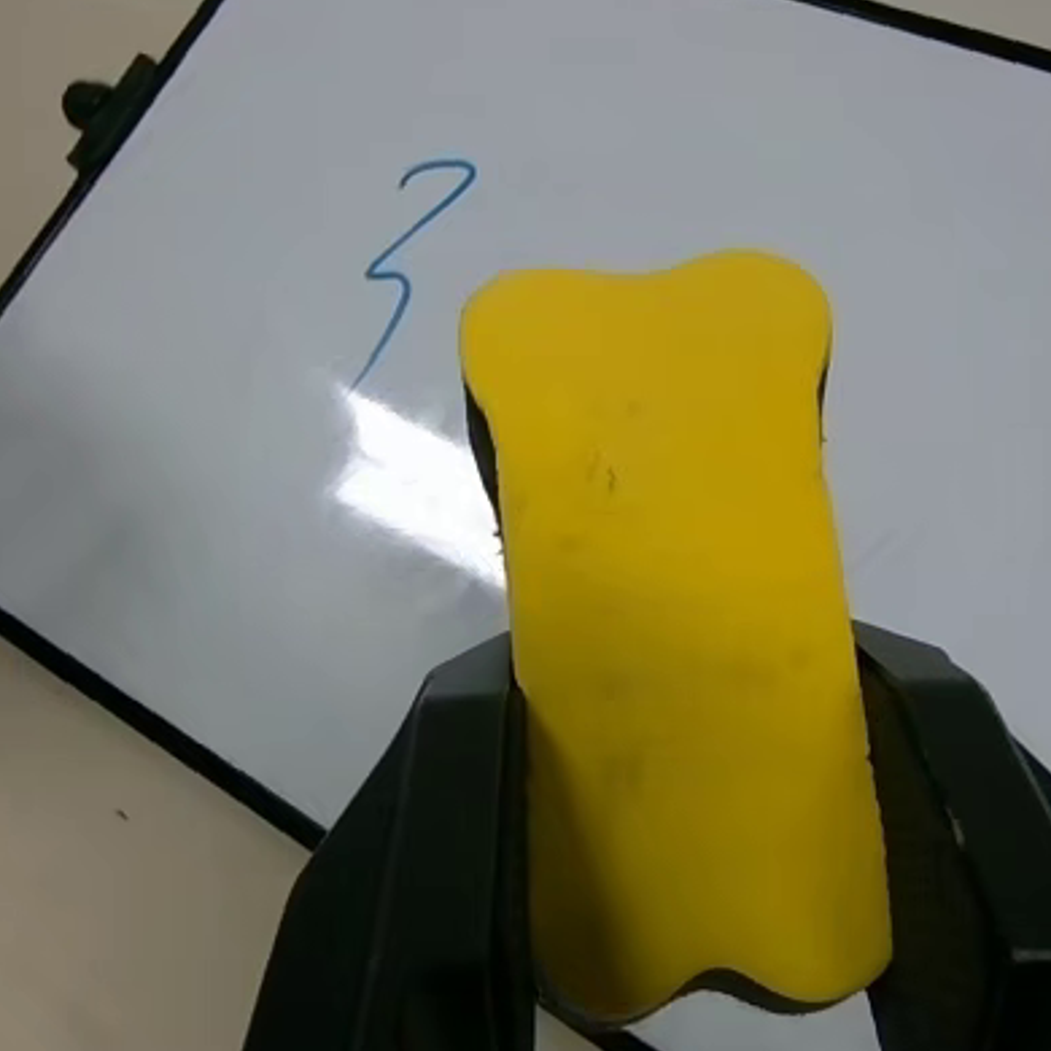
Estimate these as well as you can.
[INFO] the yellow oblong eraser at (707, 847) maximum length: 6.1 centimeters
[INFO] sensor-to-yellow oblong eraser at (707, 847) distance: 8.0 centimeters
[INFO] object width the yellow oblong eraser at (707, 847): 2.8 centimeters
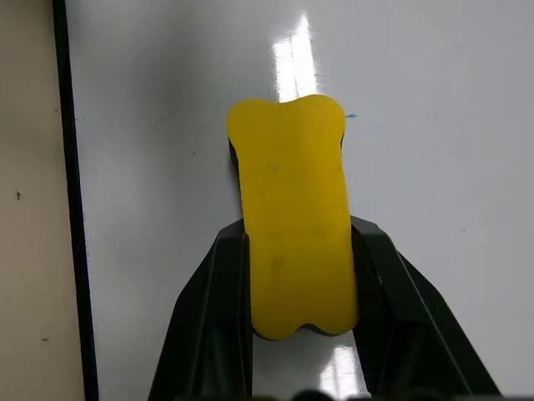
[INFO] sensor-to-yellow oblong eraser at (286, 144) distance: 9.2 centimeters
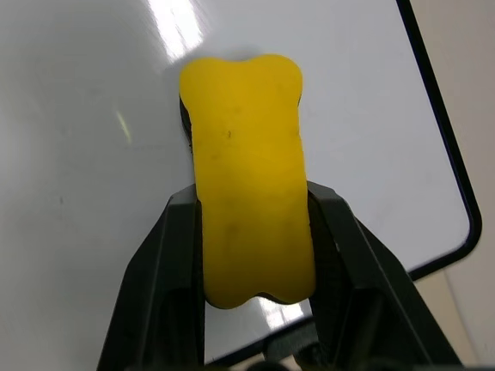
[INFO] sensor-to-yellow oblong eraser at (241, 104) distance: 8.9 centimeters
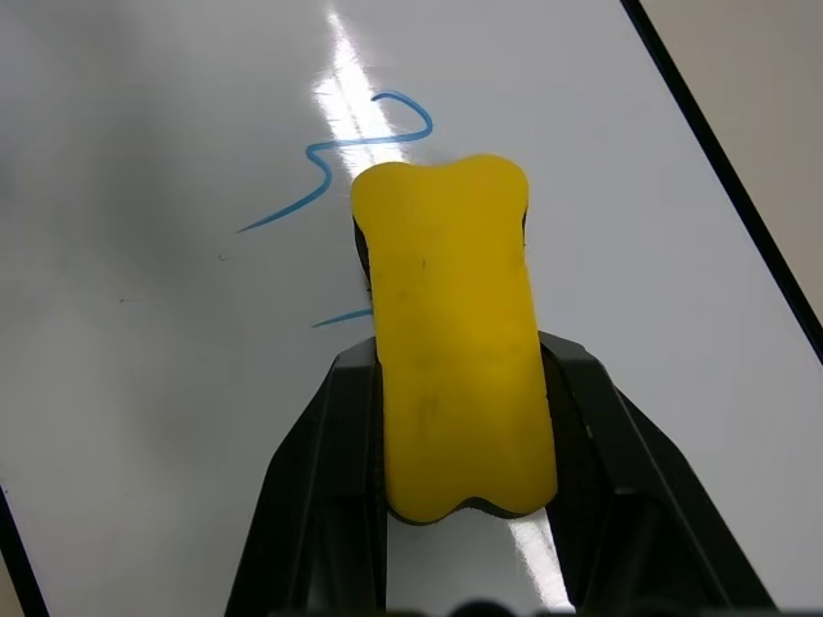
[INFO] sensor-to-yellow oblong eraser at (467, 423) distance: 7.7 centimeters
